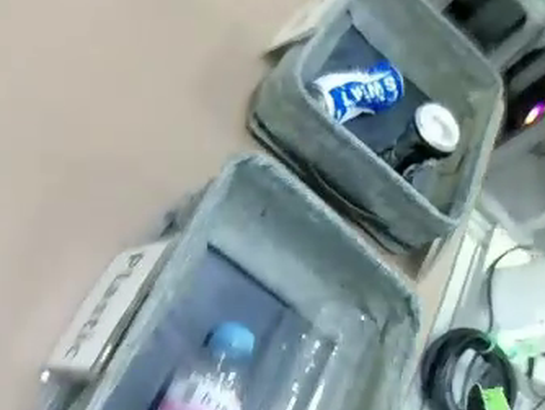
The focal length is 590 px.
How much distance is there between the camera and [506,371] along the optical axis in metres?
0.783

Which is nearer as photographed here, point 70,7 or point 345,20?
point 70,7

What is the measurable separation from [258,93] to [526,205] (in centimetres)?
210.8

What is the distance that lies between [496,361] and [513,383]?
0.043 m

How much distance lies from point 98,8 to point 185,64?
10.4 cm

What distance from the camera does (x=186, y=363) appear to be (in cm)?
44.7

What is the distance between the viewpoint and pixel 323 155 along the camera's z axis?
1.783ft

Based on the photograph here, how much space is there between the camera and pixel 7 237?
0.419 meters

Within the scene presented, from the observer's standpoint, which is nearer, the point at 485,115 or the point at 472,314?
the point at 485,115

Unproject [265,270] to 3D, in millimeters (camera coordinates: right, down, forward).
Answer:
(-6, 55, 499)

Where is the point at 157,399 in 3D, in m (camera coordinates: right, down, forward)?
(-0.087, 0.145, 0.422)

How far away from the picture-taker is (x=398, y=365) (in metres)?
0.467

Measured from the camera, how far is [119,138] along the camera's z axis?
50.2 centimetres

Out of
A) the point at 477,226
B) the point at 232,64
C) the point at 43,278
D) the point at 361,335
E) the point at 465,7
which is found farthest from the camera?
the point at 465,7

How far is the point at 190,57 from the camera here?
578 millimetres

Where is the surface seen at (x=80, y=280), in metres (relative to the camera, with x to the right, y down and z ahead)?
(-0.147, 0.056, 0.436)

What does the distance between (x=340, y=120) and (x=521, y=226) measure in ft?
6.346

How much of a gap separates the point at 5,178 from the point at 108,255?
0.104 m

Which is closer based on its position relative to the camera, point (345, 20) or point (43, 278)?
point (43, 278)

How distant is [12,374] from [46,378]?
0.026 meters

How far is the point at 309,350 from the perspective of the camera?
0.504 meters

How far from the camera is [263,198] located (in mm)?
465

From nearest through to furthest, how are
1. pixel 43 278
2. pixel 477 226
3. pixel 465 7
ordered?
pixel 43 278, pixel 477 226, pixel 465 7
